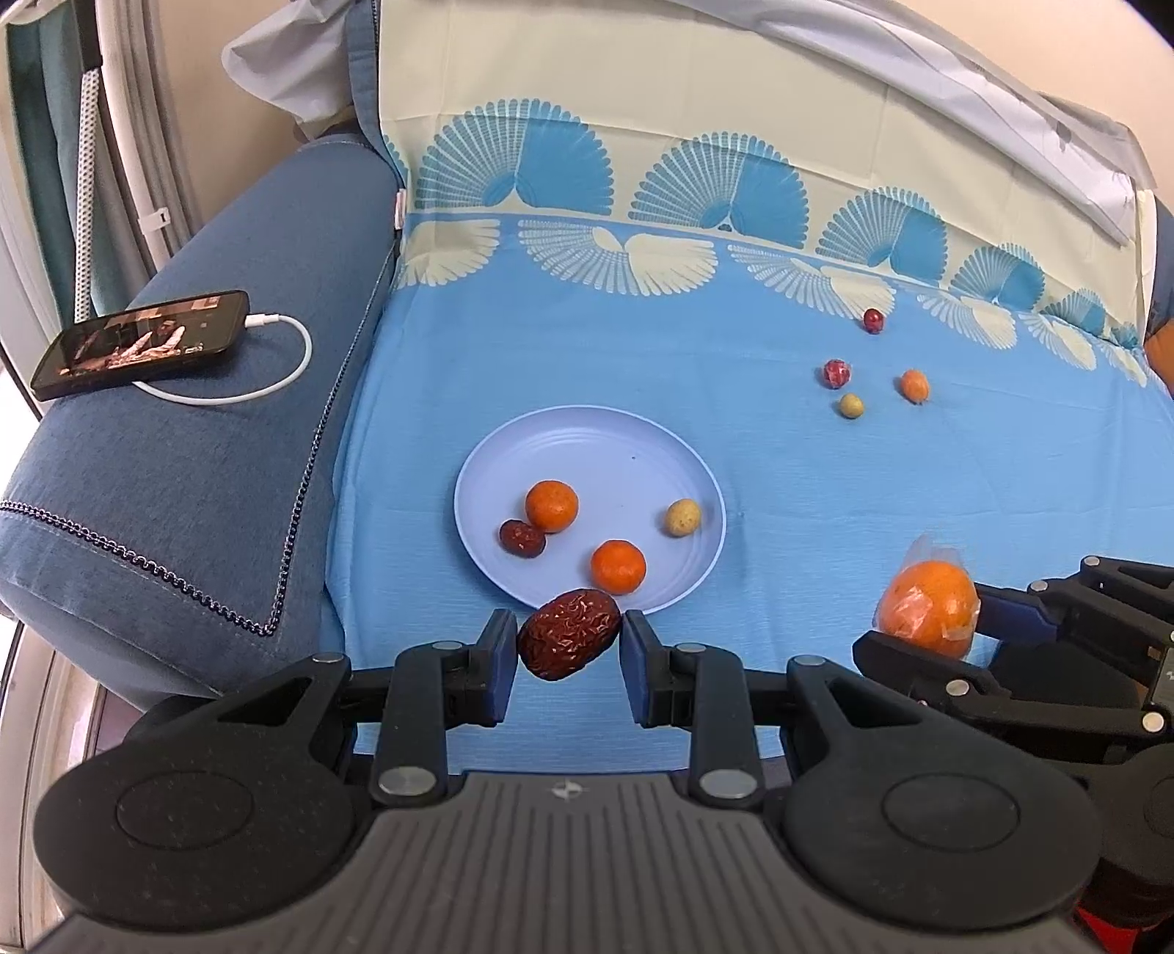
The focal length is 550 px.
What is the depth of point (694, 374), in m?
0.541
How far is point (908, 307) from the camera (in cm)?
68.9
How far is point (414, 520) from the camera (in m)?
0.392
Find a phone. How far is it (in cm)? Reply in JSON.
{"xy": [139, 343], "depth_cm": 25.6}
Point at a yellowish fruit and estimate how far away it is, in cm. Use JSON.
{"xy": [682, 517], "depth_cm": 39.2}
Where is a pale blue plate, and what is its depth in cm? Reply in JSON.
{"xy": [587, 456], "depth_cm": 44.7}
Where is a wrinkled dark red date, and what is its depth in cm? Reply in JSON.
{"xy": [569, 632], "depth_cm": 13.7}
